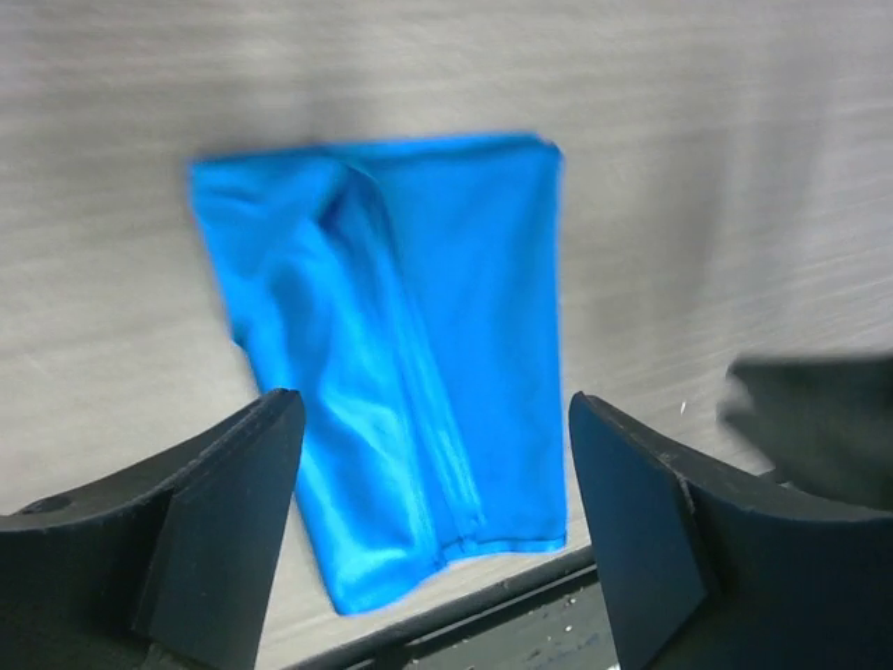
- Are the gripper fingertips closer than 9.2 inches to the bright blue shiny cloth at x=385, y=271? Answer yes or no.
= Yes.
